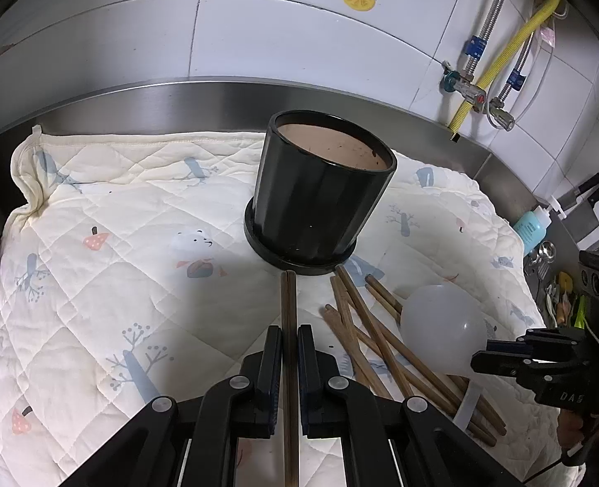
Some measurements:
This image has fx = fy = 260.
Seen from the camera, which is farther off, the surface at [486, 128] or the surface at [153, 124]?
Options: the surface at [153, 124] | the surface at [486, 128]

the surface at [486, 128]

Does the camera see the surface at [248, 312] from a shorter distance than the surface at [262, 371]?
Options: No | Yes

No

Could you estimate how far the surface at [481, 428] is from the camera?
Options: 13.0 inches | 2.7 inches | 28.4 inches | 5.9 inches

5.9 inches

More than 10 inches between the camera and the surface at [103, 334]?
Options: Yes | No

No

